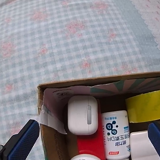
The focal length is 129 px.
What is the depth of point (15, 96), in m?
0.235
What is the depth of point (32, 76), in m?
0.250
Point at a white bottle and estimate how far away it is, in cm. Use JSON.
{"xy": [116, 138], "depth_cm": 19.6}
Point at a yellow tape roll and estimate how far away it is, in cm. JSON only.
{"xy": [151, 106], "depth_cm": 18.0}
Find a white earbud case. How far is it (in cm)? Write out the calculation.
Pixel: (82, 115)
Edge pixels: (82, 95), (82, 135)
Size in the image = 135 - 95 = 40 px
True size ≈ 6.0 cm
Depth = focal length × true size / size in the image = 129 × 6.0 / 40 = 19.4 cm
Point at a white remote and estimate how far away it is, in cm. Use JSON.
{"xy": [144, 148], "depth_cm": 18.0}
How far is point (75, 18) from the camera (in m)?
0.299
